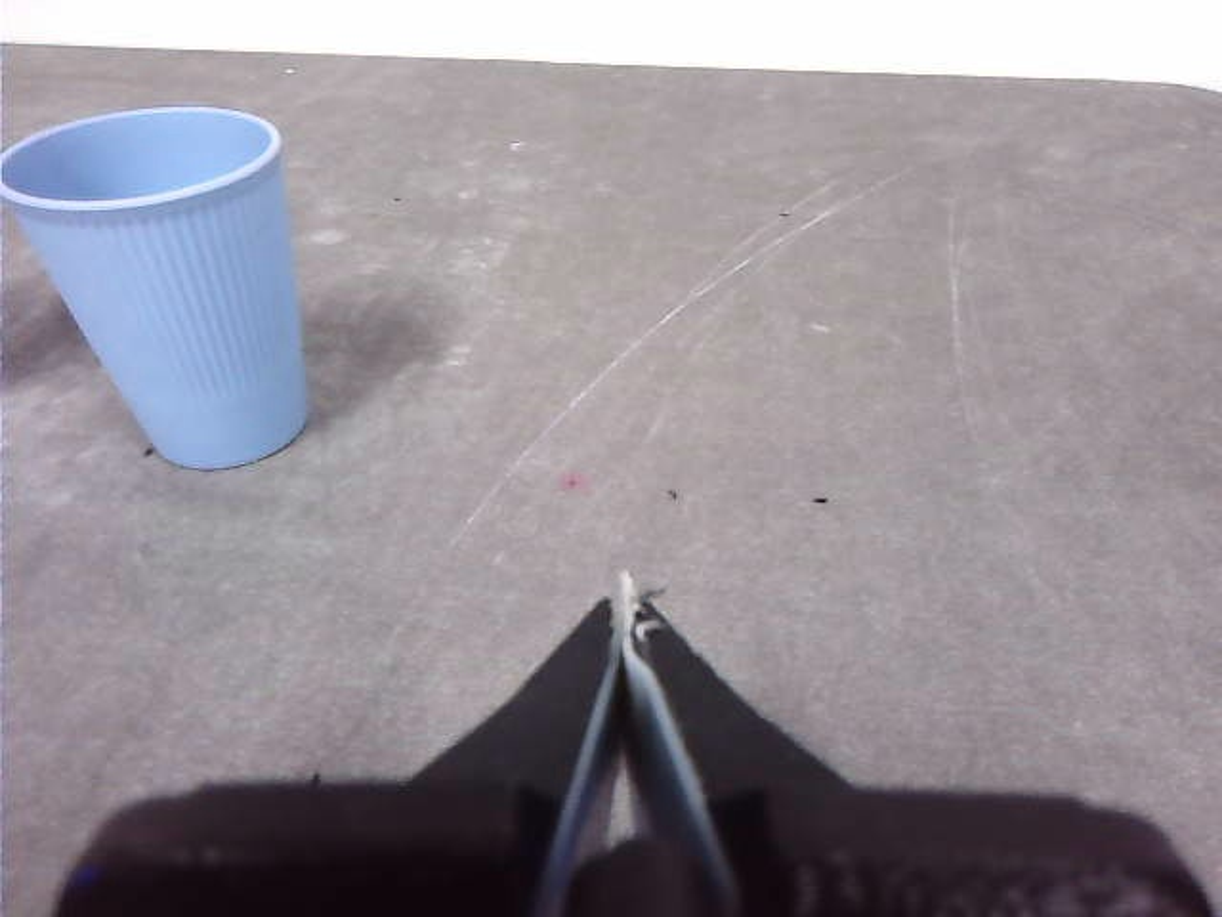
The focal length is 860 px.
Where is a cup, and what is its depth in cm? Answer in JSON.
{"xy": [149, 211], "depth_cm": 23.5}
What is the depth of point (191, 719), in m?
0.235
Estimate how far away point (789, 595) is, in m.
0.271
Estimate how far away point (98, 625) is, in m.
0.258
